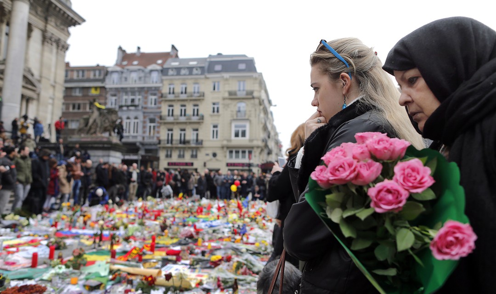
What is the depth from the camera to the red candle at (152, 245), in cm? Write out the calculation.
Edges: (153, 234), (152, 252)
Actual span across the line of sight ≈ 31.7 cm
Apparent span = √((153 - 152)² + (252 - 234)²) = 18 px
Focal length ≈ 340 px
Distance from the camera = focal length · actual span / apparent span = 340 · 31.7 / 18 = 598.8 cm
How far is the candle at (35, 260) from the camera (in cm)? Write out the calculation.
Edges: (35, 251), (34, 267)
Actual span across the line of sight ≈ 23.8 cm
Apparent span = √((35 - 34)² + (267 - 251)²) = 16 px
Distance from the camera = focal length · actual span / apparent span = 340 · 23.8 / 16 = 505.8 cm
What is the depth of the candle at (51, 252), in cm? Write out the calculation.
Edges: (52, 245), (51, 260)
Actual span across the line of sight ≈ 24.0 cm
Apparent span = √((52 - 51)² + (260 - 245)²) = 15 px
Distance from the camera = focal length · actual span / apparent span = 340 · 24.0 / 15 = 544.0 cm
